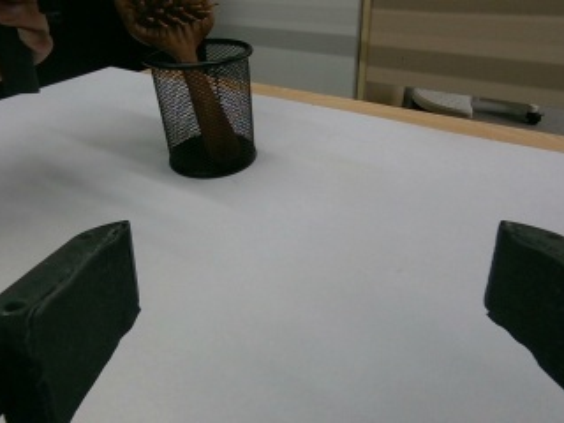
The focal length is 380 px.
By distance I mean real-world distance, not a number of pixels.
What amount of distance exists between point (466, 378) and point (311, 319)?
7.9 cm

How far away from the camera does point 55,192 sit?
0.33m

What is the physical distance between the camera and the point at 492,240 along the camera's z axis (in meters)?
0.26

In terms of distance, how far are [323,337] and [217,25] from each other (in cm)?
178.9

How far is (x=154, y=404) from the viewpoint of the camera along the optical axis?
0.17 metres

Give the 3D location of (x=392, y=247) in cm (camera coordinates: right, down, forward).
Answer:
(7.3, 2.4, 25.7)

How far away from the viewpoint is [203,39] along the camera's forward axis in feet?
1.06

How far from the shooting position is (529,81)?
1217 mm

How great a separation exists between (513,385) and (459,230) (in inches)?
4.56

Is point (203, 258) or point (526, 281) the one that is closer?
point (526, 281)

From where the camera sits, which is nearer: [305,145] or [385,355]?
[385,355]

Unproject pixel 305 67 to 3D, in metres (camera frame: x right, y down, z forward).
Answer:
(0.098, -0.597, 1.590)

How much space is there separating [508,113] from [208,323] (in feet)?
7.00

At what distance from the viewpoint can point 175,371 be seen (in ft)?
0.61

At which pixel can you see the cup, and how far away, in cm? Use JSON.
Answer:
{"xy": [203, 106], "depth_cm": 30.2}

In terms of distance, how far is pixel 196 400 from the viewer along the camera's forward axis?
6.85 inches

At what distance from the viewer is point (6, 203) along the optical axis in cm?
31.4

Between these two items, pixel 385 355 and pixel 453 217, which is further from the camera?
pixel 453 217
